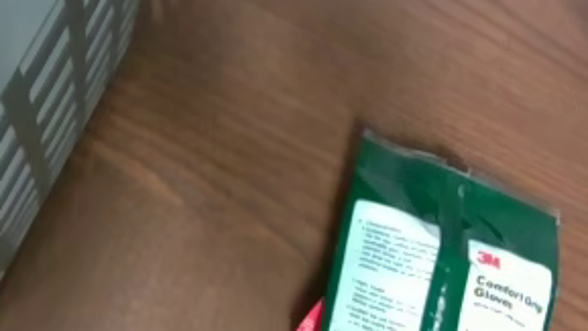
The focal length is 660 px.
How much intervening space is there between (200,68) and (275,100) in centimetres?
5.1

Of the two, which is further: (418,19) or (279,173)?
(418,19)

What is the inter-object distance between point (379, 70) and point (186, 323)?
0.21 m

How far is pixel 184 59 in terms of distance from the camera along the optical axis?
416mm

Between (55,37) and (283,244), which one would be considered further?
(283,244)

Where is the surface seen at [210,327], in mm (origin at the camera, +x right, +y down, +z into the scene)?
(-48, 94, 374)

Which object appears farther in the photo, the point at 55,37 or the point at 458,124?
the point at 458,124

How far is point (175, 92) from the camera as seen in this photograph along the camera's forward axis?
40.9 cm

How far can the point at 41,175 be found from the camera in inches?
11.66

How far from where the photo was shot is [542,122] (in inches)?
18.22

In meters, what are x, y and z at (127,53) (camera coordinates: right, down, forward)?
(-0.103, -0.069, 0.408)

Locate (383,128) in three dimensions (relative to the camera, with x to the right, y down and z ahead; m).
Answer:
(0.057, -0.023, 0.434)

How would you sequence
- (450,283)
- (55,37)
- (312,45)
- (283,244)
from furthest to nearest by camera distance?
(312,45) > (283,244) > (450,283) > (55,37)

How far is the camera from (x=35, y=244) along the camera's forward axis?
364 mm

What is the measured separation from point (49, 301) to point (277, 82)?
0.633ft

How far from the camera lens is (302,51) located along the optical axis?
436 mm

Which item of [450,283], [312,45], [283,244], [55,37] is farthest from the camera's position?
[312,45]

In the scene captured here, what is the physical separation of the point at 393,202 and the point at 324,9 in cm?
14.6

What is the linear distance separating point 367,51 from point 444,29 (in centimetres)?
5.9

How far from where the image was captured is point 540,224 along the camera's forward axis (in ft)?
1.35

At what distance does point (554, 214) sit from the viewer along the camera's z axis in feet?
1.39

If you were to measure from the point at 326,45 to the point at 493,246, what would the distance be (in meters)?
0.17

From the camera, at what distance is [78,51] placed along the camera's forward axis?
255mm
